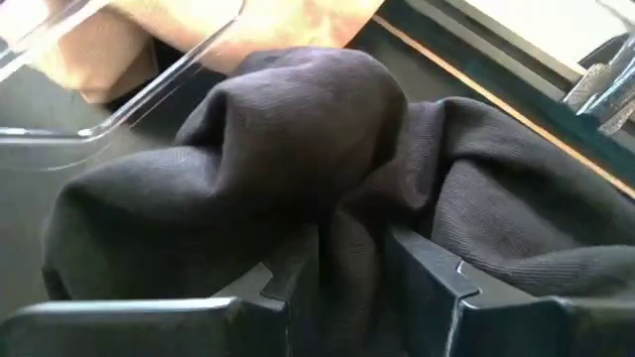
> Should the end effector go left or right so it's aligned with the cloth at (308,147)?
left
